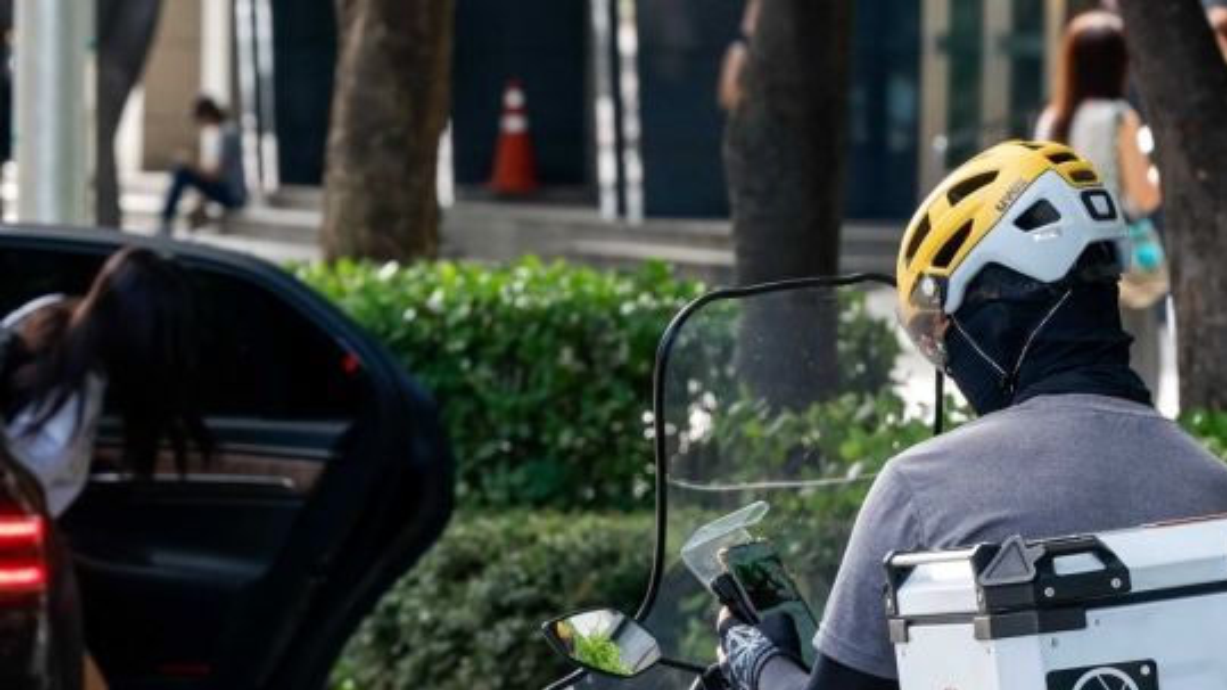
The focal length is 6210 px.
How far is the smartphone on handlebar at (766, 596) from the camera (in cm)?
729.0
